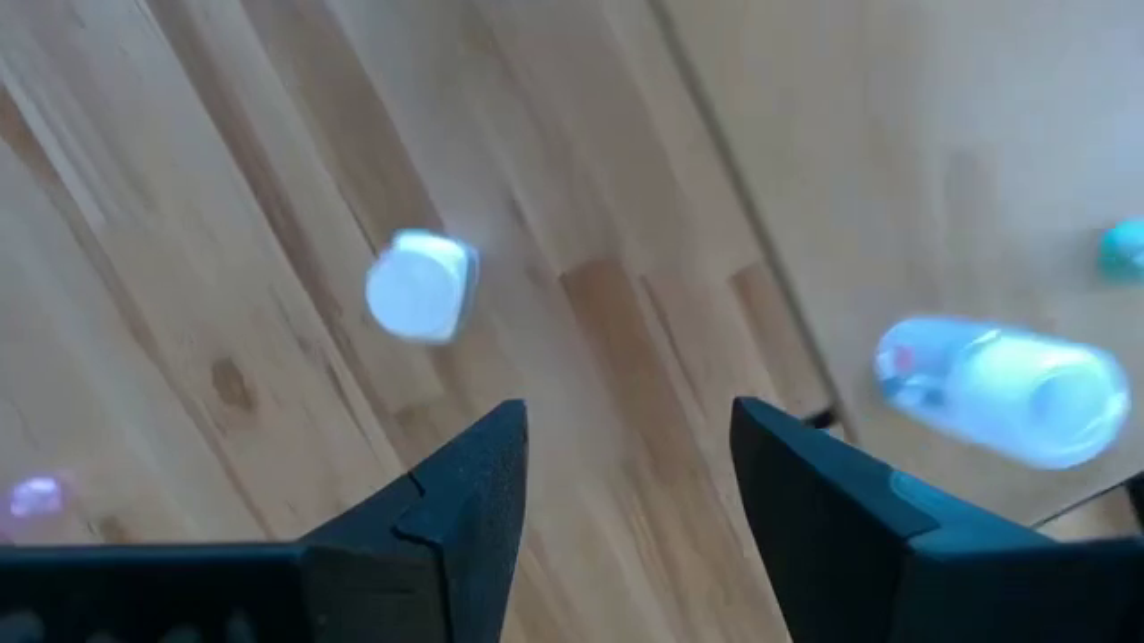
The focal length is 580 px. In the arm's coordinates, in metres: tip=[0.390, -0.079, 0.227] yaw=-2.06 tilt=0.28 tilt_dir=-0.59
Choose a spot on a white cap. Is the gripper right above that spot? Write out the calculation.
White cap: pixel (422, 274)
Spot straight below the gripper: (590, 322)
Offset right in the picture ≈ -0.076 m
Offset up in the picture ≈ 0.028 m
Picture right, in the arm's axes = (cos(yaw), sin(yaw)) = (cos(-2.06), sin(-2.06)) = (-0.470, -0.883)
Picture up, in the arm's axes = (-sin(yaw), cos(yaw)) = (0.883, -0.470)
Move = offset right * picture right + offset up * picture up = -0.076 * (-0.470, -0.883) + 0.028 * (0.883, -0.470) = (0.060, 0.054) m
Goal = tip + move = (0.390, -0.079) + (0.060, 0.054) = (0.450, -0.025) m
Length of the move = sqrt(0.060^2 + 0.054^2) = 0.081 m
Lined up (within 0.02 m)? 0.081 >= 0.02, so no
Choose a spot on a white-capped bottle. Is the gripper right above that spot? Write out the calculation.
White-capped bottle: pixel (1014, 390)
Spot straight below the gripper: (590, 322)
Offset right in the picture ≈ 0.096 m
Offset up in the picture ≈ 0.000 m
Picture right, in the arm's axes = (cos(yaw), sin(yaw)) = (cos(-2.06), sin(-2.06)) = (-0.470, -0.883)
Picture up, in the arm's axes = (-sin(yaw), cos(yaw)) = (0.883, -0.470)
Move = offset right * picture right + offset up * picture up = 0.096 * (-0.470, -0.883) + 0.000 * (0.883, -0.470) = (-0.045, -0.085) m
Goal = tip + move = (0.390, -0.079) + (-0.045, -0.085) = (0.345, -0.164) m
Length of the move = sqrt((-0.045)^2 + (-0.085)^2) = 0.096 m
Lined up (within 0.02 m)? 0.096 >= 0.02, so no
